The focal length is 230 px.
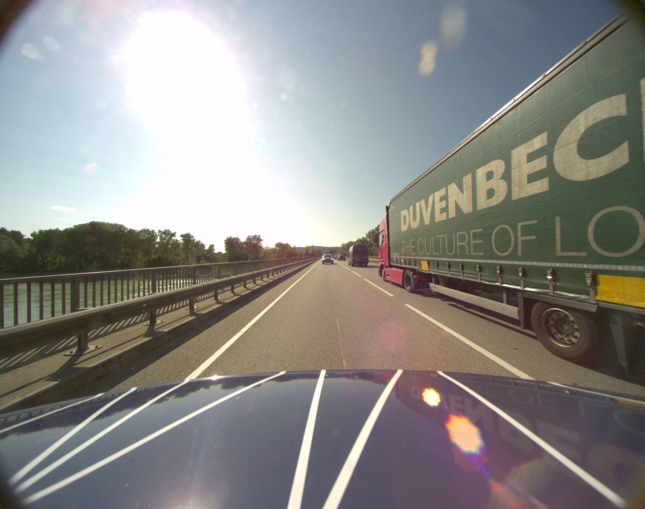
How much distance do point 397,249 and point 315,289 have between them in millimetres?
4257

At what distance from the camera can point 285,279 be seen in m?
15.5

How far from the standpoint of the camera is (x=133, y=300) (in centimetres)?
544

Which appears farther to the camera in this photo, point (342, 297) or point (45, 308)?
point (342, 297)

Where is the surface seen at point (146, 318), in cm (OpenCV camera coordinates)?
(-317, 110, 406)

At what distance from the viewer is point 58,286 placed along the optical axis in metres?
3.90

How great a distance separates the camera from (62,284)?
3949mm

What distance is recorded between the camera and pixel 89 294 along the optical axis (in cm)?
444

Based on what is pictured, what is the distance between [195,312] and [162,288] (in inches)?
49.3

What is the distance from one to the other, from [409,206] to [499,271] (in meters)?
4.61

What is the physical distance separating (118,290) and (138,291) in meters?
0.52

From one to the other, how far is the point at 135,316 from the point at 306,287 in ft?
26.5

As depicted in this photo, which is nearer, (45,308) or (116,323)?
(116,323)

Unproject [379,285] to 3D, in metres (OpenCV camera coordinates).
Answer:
(2.86, 1.48, 11.67)

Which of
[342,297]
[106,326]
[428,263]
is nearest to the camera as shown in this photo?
[106,326]

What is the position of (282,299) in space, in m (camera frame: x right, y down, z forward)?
(-1.59, 1.62, 8.72)

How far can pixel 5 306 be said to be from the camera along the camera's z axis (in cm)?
329

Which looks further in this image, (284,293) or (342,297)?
(284,293)

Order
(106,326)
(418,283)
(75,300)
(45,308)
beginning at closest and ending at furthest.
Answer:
(106,326) < (45,308) < (75,300) < (418,283)

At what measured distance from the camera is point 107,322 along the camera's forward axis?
3.29 meters

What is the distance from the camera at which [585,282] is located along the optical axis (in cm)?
271

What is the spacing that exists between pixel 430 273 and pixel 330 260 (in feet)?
110

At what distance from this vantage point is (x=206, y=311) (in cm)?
634
